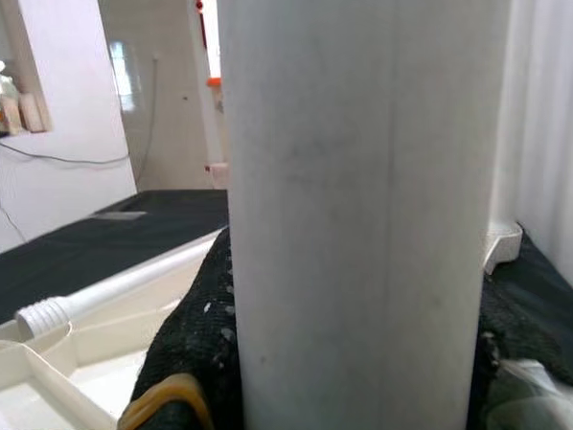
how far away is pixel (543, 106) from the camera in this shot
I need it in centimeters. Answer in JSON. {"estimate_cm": 43.3}
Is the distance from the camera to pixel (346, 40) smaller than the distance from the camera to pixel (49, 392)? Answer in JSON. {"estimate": true}
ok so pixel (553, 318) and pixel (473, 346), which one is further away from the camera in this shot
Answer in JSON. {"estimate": "pixel (553, 318)"}
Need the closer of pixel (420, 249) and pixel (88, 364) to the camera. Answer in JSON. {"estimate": "pixel (420, 249)"}
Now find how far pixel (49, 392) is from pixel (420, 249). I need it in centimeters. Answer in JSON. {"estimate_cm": 33.9}
